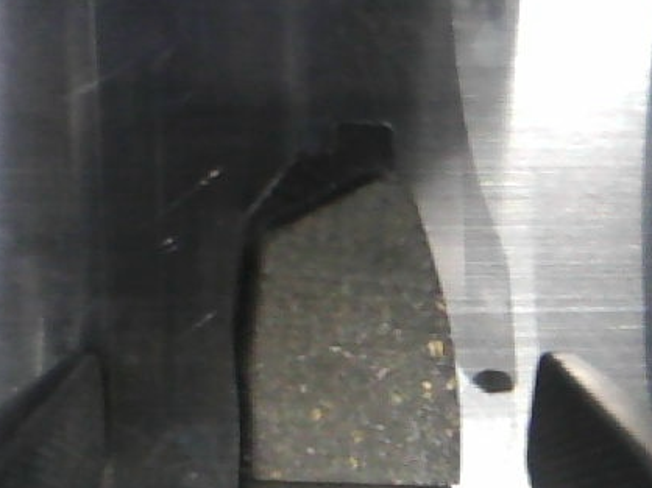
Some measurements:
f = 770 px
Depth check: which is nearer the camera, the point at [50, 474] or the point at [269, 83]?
The point at [50, 474].
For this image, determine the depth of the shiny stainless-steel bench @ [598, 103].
140 millimeters.
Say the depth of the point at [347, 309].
126 millimeters.
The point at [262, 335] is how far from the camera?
127 millimeters.
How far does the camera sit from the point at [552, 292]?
145 millimeters.
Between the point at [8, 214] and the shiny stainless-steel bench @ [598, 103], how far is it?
105 millimeters.
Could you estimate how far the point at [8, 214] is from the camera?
128 millimeters.
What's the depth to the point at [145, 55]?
128 millimeters.
